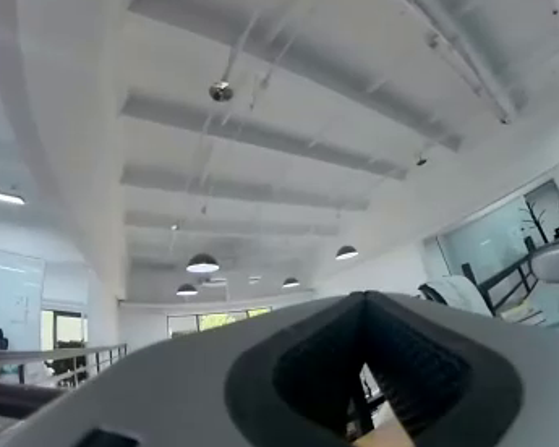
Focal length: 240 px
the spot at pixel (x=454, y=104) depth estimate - 2.889 metres
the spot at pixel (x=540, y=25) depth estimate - 1.201 metres
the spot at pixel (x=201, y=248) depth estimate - 6.750 metres
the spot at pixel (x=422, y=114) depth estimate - 3.166 metres
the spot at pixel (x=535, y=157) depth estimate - 2.705 metres
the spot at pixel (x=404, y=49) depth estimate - 2.072 metres
